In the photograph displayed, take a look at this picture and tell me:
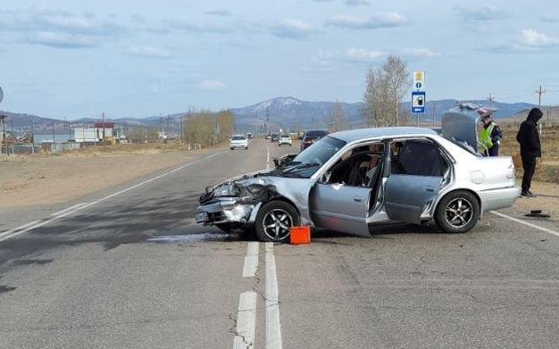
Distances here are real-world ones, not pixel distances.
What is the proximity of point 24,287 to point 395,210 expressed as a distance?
4.92 metres

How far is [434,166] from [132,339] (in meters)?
5.69

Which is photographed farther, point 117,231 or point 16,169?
point 16,169

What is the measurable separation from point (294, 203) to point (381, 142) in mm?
1579

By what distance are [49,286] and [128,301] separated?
1228mm

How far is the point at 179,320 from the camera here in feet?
17.4

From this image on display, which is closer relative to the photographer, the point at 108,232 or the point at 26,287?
the point at 26,287

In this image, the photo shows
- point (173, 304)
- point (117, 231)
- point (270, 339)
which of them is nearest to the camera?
point (270, 339)

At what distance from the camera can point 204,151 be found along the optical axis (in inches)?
2518

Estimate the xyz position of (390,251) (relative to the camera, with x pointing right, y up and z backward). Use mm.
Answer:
(1453, -1003, -8159)

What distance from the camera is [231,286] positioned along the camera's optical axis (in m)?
6.45

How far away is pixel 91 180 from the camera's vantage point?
25006mm

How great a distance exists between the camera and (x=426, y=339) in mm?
4738

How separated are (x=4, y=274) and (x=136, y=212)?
18.5 ft

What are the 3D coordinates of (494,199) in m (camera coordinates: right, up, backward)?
(3.19, -0.37, -9.26)

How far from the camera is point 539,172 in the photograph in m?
18.9

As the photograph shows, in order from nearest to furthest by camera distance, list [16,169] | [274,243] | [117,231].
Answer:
[274,243]
[117,231]
[16,169]

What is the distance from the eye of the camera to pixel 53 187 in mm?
22038

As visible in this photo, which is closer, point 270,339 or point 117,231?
point 270,339

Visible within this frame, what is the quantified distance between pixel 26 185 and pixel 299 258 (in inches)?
741

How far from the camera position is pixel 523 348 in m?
4.53

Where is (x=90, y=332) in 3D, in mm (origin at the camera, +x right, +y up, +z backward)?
(-1529, -1280, -5062)

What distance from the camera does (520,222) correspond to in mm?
10285
